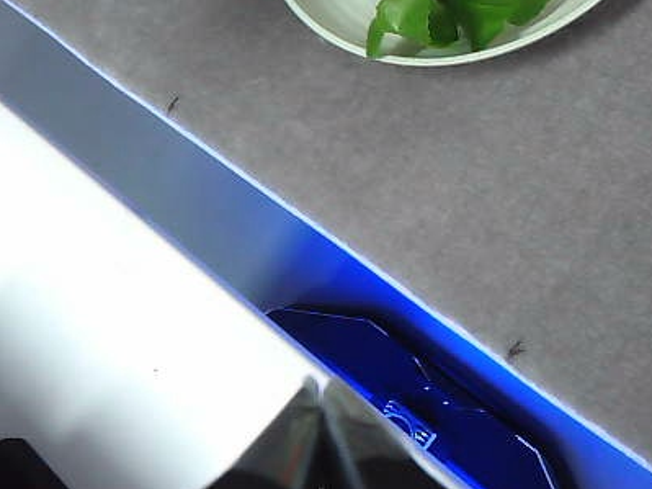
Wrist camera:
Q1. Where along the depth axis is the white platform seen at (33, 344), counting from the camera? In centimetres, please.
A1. 39.6 centimetres

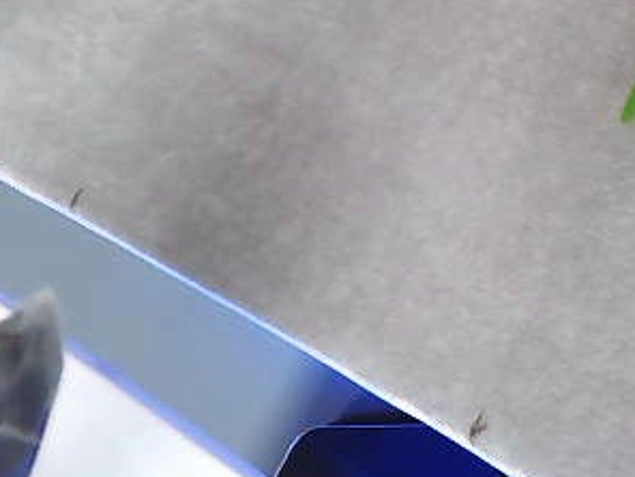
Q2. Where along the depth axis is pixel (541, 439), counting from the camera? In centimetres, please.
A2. 33.9 centimetres

